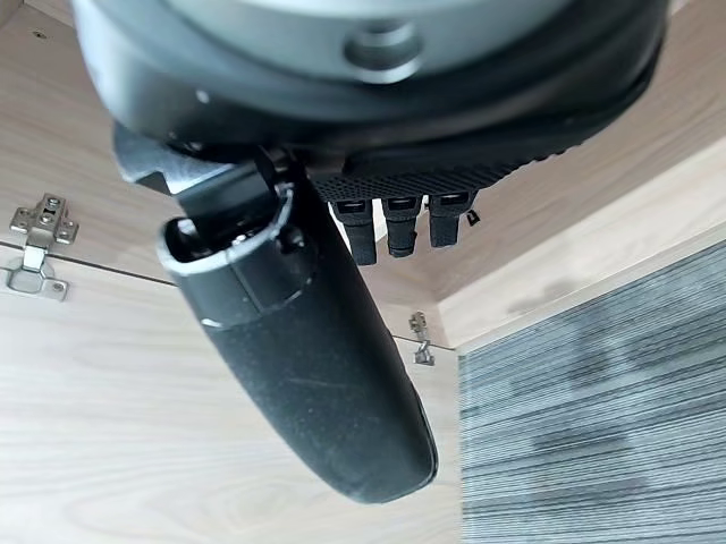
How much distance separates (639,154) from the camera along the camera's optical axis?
1.668 ft

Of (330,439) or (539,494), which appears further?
(539,494)

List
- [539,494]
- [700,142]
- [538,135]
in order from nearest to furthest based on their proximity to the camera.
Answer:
[538,135]
[700,142]
[539,494]

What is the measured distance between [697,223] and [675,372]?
0.204 meters

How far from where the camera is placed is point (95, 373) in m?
0.306

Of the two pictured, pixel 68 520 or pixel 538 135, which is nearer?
pixel 538 135

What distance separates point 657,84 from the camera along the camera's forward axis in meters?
0.507

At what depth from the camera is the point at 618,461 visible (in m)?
0.502

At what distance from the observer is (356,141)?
2.05 inches

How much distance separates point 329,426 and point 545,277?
595mm

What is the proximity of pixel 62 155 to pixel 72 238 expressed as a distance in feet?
0.313

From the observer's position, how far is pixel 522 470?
1.943 ft

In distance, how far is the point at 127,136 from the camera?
0.176 ft

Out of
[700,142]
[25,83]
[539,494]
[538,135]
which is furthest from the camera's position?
[539,494]

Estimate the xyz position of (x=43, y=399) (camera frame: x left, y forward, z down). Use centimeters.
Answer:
(25.5, 28.2, 9.5)

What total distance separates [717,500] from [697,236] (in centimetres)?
33.1

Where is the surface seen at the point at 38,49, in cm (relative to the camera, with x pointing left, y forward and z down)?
(34.4, 36.8, -25.1)

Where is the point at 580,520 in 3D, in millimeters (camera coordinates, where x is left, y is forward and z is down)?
(-332, 518, 357)

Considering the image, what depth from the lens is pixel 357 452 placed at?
7.3cm

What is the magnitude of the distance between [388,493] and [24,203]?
0.399m

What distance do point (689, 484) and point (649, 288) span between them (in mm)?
266

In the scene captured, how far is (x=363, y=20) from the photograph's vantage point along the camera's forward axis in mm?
39

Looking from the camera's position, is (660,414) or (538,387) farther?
(538,387)
